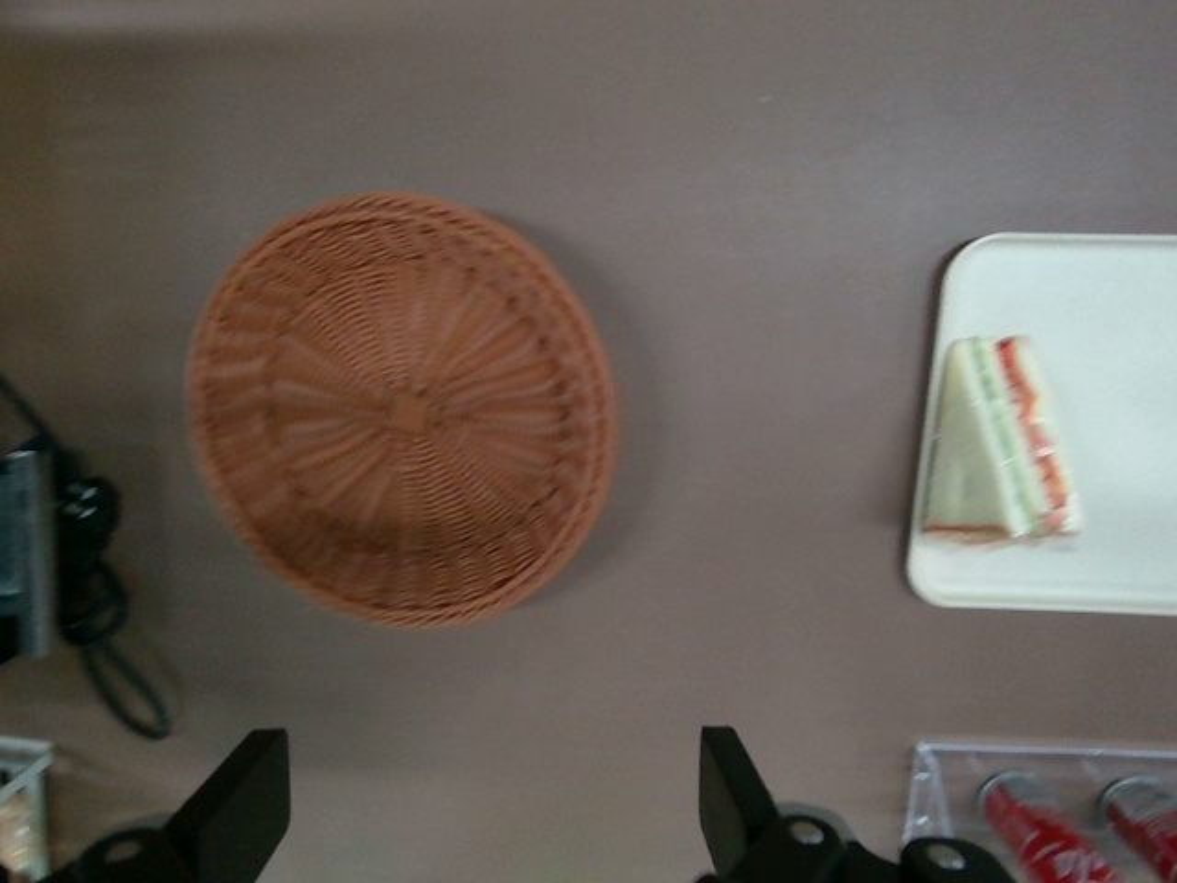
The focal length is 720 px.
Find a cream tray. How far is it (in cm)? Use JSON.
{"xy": [1104, 561], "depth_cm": 52.1}
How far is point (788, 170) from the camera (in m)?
0.479
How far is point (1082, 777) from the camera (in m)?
0.557
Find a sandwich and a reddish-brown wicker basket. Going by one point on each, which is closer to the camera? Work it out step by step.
Sandwich: at (1001, 442), depth ~ 45.5 cm
Reddish-brown wicker basket: at (401, 409), depth ~ 51.8 cm
Depths: 45.5 < 51.8
Closer to the camera: sandwich
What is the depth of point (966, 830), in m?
0.574
